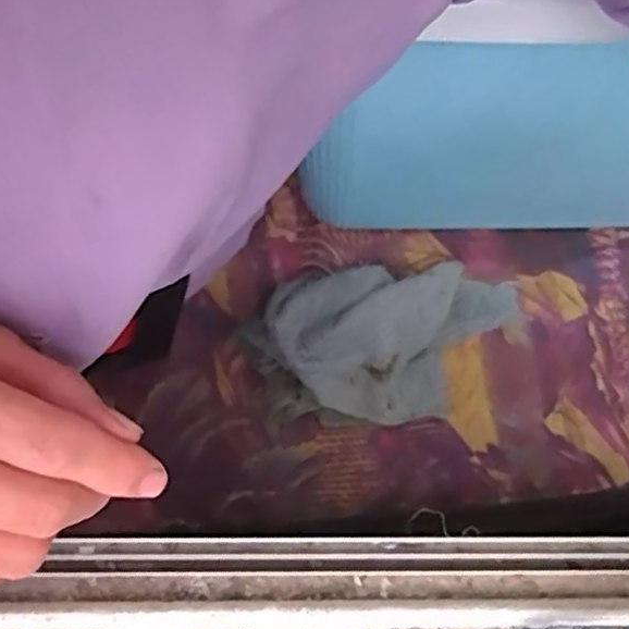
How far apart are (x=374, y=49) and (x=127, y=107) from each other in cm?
7.8

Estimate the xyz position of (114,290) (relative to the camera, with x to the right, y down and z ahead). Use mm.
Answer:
(-67, -8, 246)

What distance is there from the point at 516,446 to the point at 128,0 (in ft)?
1.684

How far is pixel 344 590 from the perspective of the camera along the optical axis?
0.303m

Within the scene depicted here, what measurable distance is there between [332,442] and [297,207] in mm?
218

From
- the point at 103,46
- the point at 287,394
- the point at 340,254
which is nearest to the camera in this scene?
the point at 103,46

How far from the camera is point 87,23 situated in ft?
0.606

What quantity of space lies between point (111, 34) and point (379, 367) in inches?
16.87

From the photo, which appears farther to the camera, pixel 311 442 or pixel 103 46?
pixel 311 442

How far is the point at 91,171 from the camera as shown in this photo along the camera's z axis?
21.3cm

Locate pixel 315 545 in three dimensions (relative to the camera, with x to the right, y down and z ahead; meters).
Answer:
(0.000, 0.097, 0.305)

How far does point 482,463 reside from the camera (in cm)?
60.2

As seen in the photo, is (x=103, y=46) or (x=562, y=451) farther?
(x=562, y=451)

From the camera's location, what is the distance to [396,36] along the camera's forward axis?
0.755 feet

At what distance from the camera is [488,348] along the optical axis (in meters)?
0.635

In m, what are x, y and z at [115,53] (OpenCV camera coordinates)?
(-0.051, -0.067, 0.191)

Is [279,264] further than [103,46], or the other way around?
[279,264]

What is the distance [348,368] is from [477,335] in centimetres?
13.0

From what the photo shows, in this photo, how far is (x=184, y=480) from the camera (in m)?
0.584

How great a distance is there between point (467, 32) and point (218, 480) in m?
0.392

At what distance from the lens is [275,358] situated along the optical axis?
59.5 cm

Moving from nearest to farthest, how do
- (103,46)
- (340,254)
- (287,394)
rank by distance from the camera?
(103,46)
(287,394)
(340,254)

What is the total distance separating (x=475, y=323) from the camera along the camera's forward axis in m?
0.635
